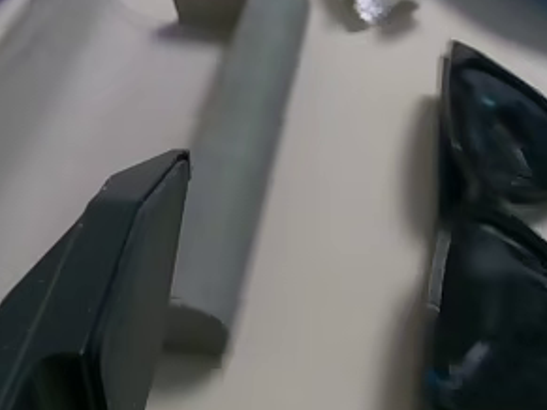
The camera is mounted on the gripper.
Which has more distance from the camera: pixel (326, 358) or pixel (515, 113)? Pixel (515, 113)
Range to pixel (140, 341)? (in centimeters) Roughly 10.1 centimetres
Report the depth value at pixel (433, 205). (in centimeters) Roughly 25.4 centimetres
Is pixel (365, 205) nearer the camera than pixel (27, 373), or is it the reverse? Pixel (27, 373)
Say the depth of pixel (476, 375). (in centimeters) Roughly 19.9 centimetres
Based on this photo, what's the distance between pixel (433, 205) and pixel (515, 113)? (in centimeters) Roughly 4.7 centimetres
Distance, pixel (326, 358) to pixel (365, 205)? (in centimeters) Roughly 5.9 centimetres
